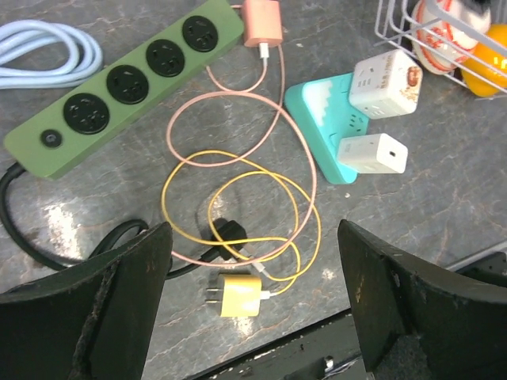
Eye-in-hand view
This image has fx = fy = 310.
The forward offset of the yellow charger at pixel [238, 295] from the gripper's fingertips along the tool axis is forty-two millimetres.
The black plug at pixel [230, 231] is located one hundred seventy-one millimetres from the end effector's fingertips.
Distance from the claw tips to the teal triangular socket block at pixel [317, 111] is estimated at two hundred thirty-two millimetres.
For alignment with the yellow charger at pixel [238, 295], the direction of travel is left.
